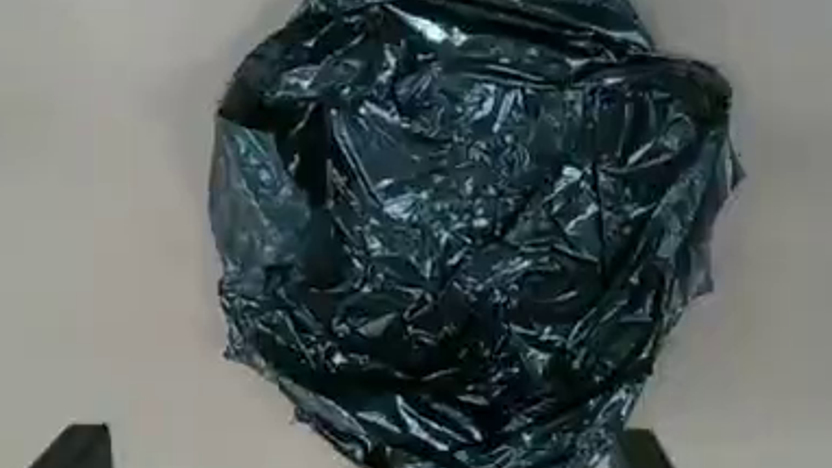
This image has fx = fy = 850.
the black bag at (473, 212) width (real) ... 32.8 cm
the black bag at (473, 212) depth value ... 56.8 cm
